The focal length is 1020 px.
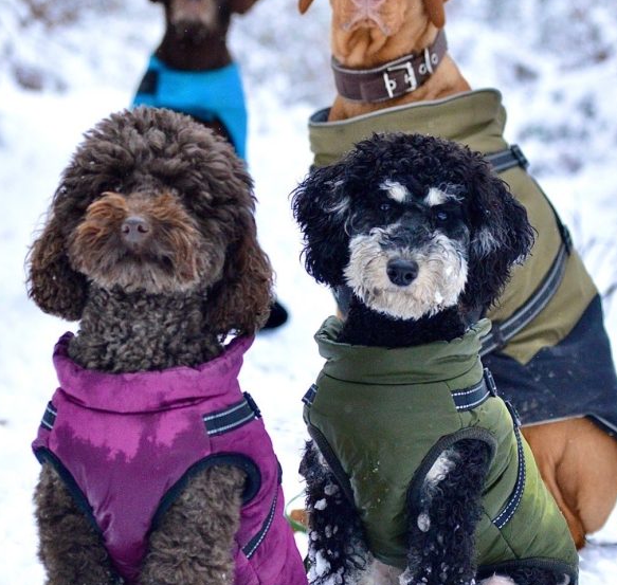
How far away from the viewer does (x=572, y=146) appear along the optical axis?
1080 cm

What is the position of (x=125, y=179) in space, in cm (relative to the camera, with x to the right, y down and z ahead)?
(-49, -31, 274)

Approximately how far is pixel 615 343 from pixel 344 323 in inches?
153

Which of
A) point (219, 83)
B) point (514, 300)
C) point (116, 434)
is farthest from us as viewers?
point (219, 83)

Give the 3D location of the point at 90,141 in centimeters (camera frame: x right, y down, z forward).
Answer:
(-60, -41, 277)

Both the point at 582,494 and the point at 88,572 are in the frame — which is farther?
the point at 582,494

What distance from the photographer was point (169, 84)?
539 centimetres

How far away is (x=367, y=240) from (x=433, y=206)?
0.21 metres

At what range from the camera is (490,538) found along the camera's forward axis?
2.92 m

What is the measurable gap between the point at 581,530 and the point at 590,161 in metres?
7.57

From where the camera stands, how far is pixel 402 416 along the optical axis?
278 centimetres

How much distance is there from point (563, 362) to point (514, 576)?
3.26 ft

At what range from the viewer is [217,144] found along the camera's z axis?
286 centimetres

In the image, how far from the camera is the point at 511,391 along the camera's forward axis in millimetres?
3662

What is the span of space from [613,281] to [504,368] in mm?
3347

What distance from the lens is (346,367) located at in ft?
9.55

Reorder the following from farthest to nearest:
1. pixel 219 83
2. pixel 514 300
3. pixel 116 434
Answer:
1. pixel 219 83
2. pixel 514 300
3. pixel 116 434

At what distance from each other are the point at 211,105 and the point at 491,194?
2.76 m

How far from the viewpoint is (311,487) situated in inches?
118

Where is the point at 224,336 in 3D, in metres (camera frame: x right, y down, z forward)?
(-0.24, 0.13, 2.91)

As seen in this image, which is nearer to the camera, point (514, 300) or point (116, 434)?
point (116, 434)

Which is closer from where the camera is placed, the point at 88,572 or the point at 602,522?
the point at 88,572

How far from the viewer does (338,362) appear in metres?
2.95
